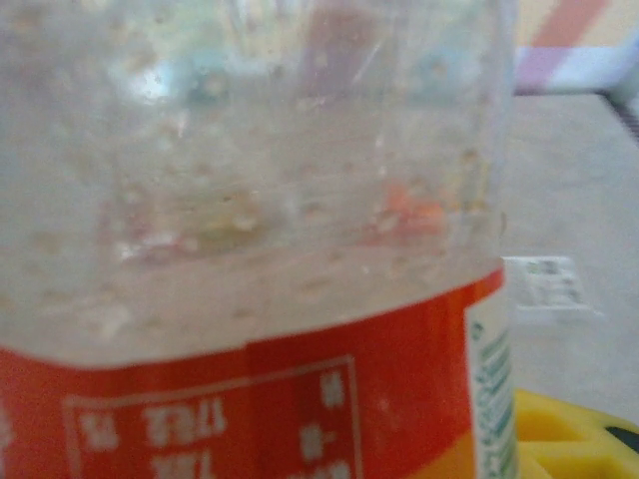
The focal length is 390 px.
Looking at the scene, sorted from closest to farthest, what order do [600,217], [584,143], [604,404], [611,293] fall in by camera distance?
1. [604,404]
2. [611,293]
3. [600,217]
4. [584,143]

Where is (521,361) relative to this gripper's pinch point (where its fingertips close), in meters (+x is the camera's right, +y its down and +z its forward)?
(0.217, 0.092, 0.315)

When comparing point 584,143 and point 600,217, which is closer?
point 600,217

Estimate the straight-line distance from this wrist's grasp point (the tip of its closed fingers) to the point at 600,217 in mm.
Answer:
598

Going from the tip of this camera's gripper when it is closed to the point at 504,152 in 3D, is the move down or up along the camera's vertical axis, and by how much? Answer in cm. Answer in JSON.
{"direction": "up", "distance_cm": 16.5}

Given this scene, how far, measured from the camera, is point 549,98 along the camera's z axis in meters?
0.660

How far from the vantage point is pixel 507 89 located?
0.627 metres

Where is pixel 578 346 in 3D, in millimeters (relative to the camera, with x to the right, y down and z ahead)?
(292, 117, 428)

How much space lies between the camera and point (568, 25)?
1.855 feet

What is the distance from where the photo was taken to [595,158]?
0.599 metres

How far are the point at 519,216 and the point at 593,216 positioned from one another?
4.61 inches

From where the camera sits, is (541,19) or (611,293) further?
(541,19)

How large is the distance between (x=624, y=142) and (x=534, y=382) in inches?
18.76

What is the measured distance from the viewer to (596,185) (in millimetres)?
568

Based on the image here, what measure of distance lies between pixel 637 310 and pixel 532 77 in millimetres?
395

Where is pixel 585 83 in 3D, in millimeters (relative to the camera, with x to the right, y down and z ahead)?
(478, -277, 682)

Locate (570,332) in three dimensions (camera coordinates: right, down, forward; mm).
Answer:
(288, 103, 435)

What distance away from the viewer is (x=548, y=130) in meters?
0.616

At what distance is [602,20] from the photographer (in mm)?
573

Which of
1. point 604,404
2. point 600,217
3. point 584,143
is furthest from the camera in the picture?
point 584,143

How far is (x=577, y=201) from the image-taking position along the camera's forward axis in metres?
0.545

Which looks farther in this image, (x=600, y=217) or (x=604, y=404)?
(x=600, y=217)

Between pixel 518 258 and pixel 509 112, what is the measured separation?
0.324m

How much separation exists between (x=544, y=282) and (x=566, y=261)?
42 mm

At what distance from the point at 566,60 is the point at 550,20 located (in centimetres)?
10.5

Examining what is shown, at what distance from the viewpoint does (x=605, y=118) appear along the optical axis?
0.657 metres
